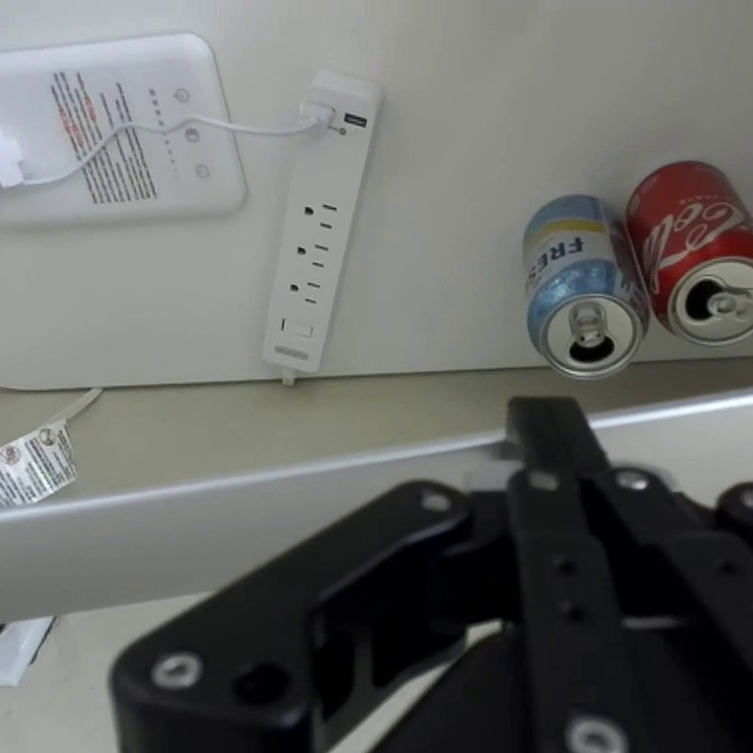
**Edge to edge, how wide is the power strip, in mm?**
44

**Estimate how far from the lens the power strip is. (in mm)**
491

